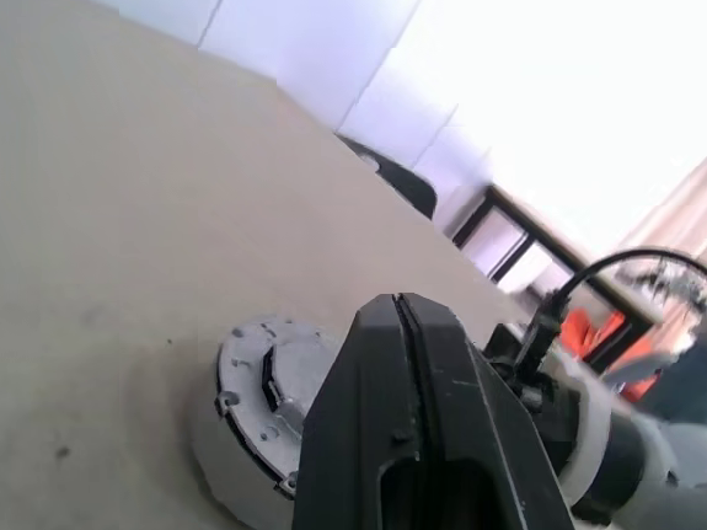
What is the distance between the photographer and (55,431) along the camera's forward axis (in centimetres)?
15.1

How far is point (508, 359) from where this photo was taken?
0.225m

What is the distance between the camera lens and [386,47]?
0.831m

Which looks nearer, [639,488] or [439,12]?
[639,488]

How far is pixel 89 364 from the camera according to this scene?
0.178 metres

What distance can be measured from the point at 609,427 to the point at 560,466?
0.095ft

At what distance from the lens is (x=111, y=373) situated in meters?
0.181

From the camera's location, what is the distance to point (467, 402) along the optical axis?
0.063m

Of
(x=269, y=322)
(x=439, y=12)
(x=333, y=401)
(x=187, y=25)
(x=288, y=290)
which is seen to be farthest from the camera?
(x=439, y=12)

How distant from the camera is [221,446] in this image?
162 mm

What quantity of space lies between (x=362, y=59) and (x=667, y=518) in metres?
0.776

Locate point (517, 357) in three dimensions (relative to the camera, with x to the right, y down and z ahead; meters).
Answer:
(0.077, 0.044, 0.228)

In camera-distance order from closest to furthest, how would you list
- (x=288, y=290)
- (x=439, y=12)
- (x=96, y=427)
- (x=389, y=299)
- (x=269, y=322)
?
(x=389, y=299) < (x=96, y=427) < (x=269, y=322) < (x=288, y=290) < (x=439, y=12)

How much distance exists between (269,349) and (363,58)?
0.742m

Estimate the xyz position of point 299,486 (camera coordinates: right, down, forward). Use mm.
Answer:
(-7, 28, 61)

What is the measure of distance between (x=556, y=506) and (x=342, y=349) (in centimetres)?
3.8

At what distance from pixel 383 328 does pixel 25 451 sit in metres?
0.128

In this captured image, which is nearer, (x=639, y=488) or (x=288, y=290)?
(x=639, y=488)

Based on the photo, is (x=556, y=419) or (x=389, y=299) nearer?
(x=389, y=299)

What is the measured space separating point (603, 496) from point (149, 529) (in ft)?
0.618

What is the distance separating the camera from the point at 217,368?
6.89 inches

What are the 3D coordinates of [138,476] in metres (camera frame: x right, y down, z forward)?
(-0.070, 0.069, 0.157)

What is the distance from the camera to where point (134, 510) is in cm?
14.8
